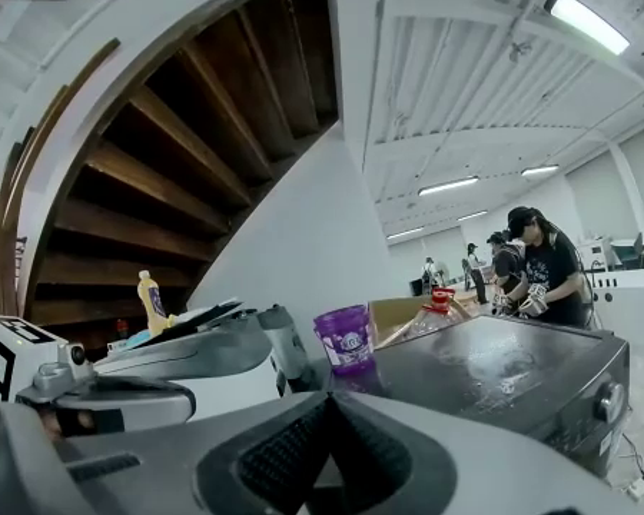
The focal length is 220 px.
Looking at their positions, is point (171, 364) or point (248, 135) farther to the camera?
point (248, 135)

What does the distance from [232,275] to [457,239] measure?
4627 mm

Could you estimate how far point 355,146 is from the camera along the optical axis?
201.5cm

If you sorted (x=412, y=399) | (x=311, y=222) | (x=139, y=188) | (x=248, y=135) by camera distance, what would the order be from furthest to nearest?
(x=311, y=222) → (x=248, y=135) → (x=139, y=188) → (x=412, y=399)

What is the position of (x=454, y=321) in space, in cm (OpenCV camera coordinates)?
(49.7, 22.8, 71.1)

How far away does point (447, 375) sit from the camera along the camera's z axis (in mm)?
355

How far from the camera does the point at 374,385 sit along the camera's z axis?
420mm

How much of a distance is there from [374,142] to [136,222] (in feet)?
7.907

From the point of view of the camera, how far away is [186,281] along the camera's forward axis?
5.385 ft

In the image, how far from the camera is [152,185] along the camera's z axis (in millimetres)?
922

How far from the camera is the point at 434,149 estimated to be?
8.020 ft

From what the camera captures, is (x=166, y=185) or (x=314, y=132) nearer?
(x=166, y=185)

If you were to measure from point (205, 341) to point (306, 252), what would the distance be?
4.107ft

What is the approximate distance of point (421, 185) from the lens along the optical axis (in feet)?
12.172

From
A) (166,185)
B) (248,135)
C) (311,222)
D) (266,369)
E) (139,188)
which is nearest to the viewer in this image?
(266,369)

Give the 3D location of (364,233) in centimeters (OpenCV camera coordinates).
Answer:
(32.6, -18.7, 167.7)

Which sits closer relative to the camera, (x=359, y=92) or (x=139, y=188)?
(x=139, y=188)

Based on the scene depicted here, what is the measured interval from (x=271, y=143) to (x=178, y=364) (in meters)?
1.563

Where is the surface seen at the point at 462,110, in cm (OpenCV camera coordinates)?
(154.4, -170.3, 199.2)

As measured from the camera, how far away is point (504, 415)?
0.187 metres

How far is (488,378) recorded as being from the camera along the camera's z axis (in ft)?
0.936

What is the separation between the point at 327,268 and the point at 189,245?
1.028m

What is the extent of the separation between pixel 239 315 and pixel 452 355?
598 millimetres
